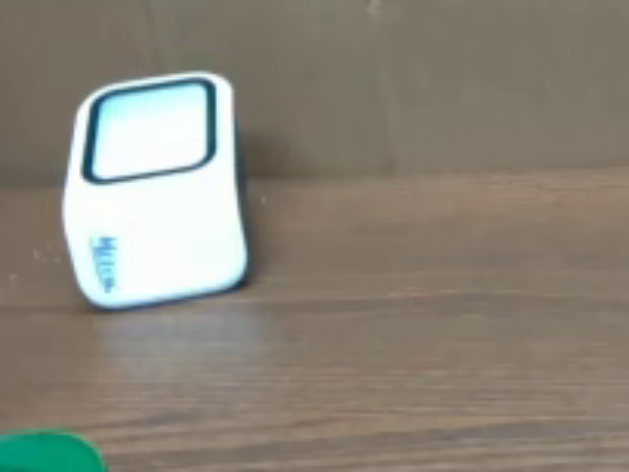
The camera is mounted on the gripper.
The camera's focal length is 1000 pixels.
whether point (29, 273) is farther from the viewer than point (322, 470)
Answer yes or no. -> yes
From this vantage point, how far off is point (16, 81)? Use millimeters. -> It's roughly 719 mm from the lens.
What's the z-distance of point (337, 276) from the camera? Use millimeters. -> I'd estimate 543 mm.
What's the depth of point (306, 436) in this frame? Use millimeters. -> It's about 424 mm away.
